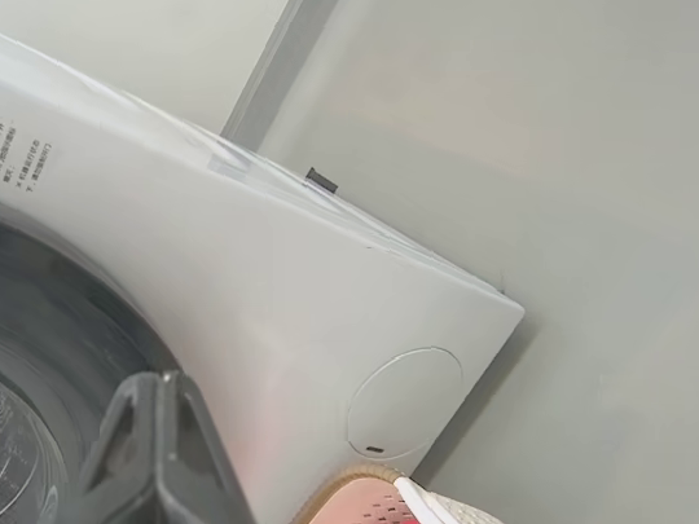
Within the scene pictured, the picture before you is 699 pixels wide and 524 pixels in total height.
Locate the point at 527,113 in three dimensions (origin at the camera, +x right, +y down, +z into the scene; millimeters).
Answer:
(159, -135, 693)

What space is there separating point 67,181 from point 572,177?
0.437 metres

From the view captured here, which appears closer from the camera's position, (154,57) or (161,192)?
(161,192)

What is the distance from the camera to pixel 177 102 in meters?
0.967

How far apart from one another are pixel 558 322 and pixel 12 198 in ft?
1.432

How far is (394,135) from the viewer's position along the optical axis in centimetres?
85.0

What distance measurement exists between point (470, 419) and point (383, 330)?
156mm

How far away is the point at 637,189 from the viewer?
57.7 cm

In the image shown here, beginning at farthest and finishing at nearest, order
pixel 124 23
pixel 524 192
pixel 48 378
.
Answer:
pixel 124 23 → pixel 524 192 → pixel 48 378

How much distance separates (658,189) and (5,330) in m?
0.485

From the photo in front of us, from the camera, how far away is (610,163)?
0.603 metres

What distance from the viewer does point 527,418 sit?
0.566 m

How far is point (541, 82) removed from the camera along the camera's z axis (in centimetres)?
69.6

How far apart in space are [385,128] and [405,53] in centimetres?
9.8

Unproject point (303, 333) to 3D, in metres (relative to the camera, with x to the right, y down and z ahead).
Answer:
(-0.033, 0.052, 0.477)

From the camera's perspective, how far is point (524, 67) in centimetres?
71.9

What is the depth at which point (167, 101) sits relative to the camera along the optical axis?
96.1 cm

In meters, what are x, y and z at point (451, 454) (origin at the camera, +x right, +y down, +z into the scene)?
(0.093, 0.178, 0.609)

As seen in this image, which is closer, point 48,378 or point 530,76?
point 48,378

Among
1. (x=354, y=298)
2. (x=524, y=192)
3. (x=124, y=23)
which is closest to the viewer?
(x=354, y=298)

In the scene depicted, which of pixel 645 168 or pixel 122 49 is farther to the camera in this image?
pixel 122 49

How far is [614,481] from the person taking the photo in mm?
496

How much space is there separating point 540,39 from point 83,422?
57.0 cm
